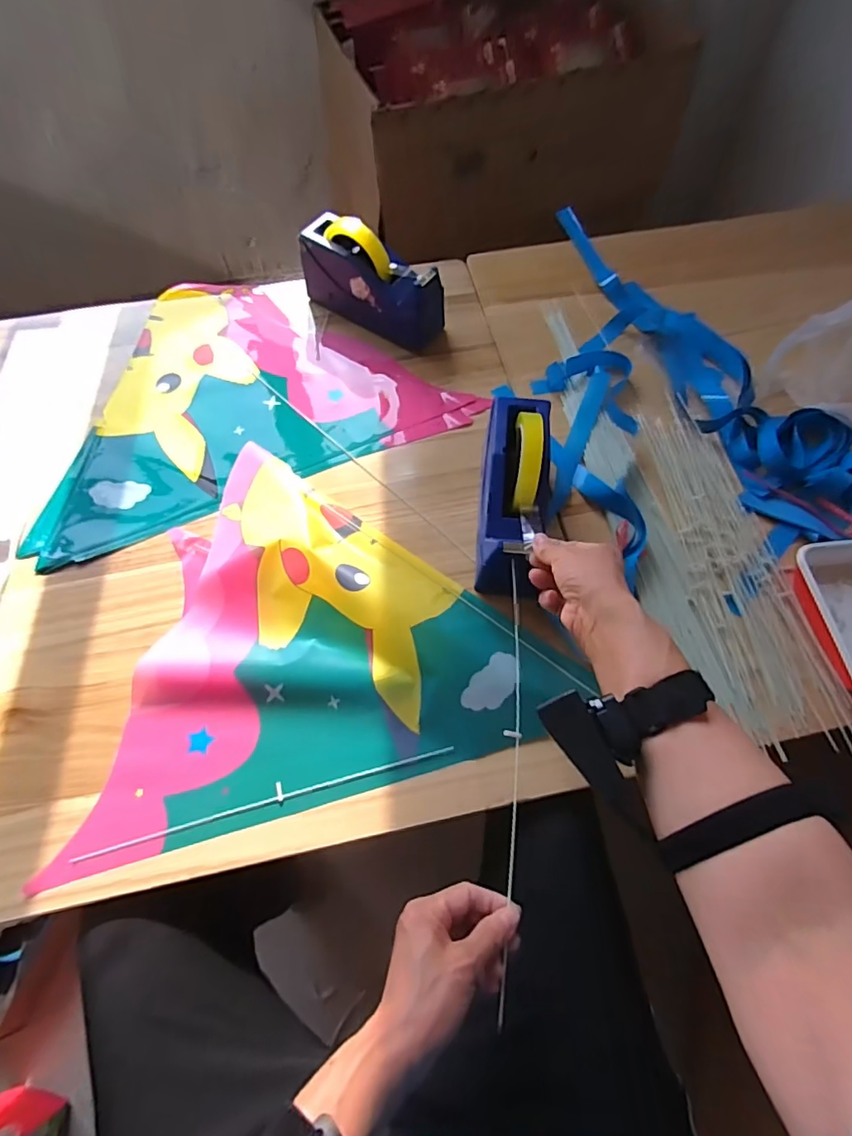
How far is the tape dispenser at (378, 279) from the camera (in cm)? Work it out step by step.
Endpoints: (298, 241), (445, 316)
True size ≈ 22.4 cm
Size in pixels = sqrt((445 - 298)^2 + (316 - 241)^2) = 165 px
Focal length ≈ 530 px
Distance = focal length * true size / size in pixels = 530 * 22.4 / 165 = 72.0 cm
